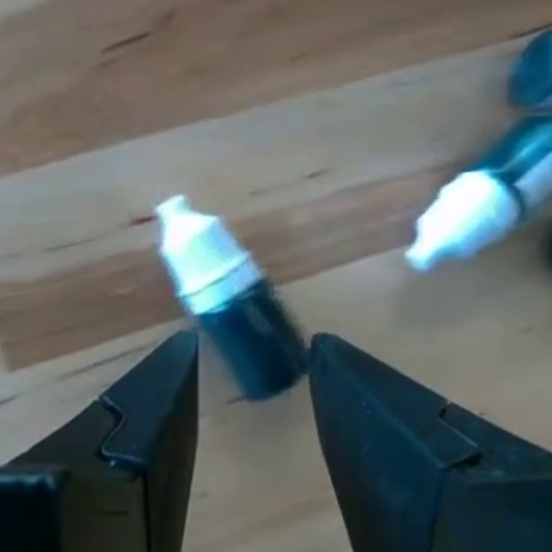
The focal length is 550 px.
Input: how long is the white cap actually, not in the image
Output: 28 millimeters
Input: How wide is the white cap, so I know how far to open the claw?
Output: 17 millimeters
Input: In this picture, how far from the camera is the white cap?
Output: 122 millimeters
